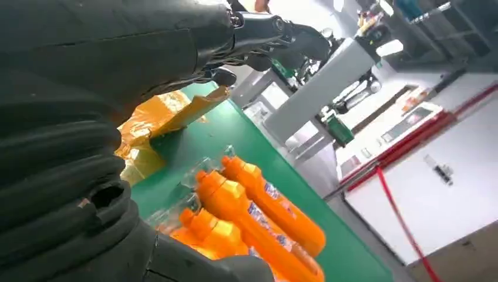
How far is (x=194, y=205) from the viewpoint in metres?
0.403

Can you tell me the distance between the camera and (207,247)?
36.3 cm

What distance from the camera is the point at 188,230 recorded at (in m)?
0.370

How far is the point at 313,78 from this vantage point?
1.776 meters

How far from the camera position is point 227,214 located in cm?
40.4

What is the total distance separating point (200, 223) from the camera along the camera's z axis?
14.71 inches
